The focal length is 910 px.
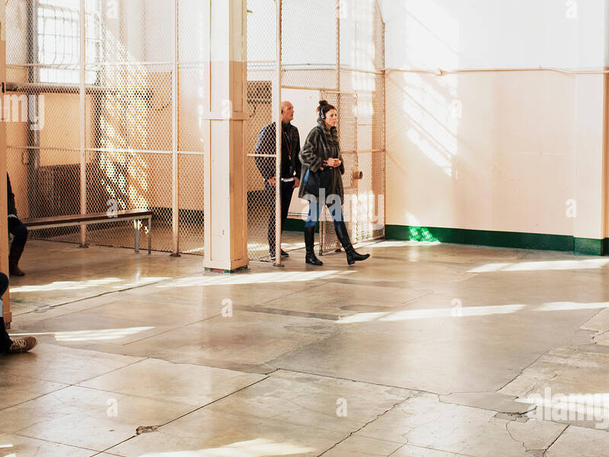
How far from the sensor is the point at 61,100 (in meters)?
14.1

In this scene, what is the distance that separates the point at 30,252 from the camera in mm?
12277

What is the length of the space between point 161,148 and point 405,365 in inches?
345

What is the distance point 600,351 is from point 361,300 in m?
2.68

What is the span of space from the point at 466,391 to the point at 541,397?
50 centimetres

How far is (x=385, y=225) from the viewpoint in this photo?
13.7 meters

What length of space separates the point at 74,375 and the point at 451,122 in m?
7.87

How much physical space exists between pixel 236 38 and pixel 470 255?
14.1ft

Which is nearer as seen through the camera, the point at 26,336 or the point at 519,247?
the point at 26,336

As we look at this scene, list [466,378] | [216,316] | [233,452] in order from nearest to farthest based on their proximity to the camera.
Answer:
1. [233,452]
2. [466,378]
3. [216,316]

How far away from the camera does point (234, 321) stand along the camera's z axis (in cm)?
817

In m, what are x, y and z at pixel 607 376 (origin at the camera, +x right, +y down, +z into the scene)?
(2.17, 1.06, 6.46)

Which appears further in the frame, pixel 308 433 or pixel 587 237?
pixel 587 237

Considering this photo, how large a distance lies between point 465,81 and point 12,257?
6.47 metres

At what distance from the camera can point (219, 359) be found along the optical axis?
22.6 feet

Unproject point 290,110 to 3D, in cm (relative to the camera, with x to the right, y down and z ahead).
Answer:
(-17, -143, 1110)

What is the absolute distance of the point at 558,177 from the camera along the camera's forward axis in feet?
40.2

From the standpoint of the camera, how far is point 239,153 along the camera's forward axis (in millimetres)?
10557

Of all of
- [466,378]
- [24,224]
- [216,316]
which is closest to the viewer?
[466,378]

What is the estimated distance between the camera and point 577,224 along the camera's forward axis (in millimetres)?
12148

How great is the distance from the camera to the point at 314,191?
11186 mm

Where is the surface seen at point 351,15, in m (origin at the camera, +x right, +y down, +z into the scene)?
(0.68, -3.06, 13.16)

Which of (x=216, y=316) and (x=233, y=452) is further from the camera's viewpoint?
(x=216, y=316)
